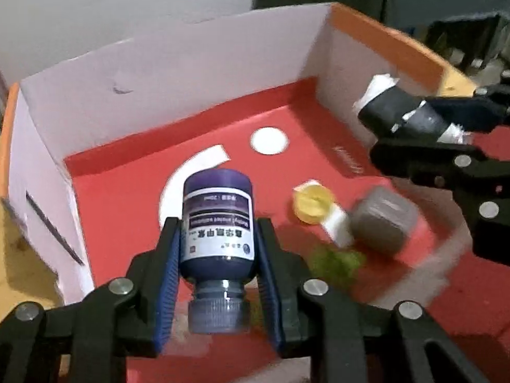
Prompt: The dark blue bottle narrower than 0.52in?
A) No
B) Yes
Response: A

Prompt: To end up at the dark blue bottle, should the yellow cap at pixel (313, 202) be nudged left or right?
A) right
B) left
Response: B

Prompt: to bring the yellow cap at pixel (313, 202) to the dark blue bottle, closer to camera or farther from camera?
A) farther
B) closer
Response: B

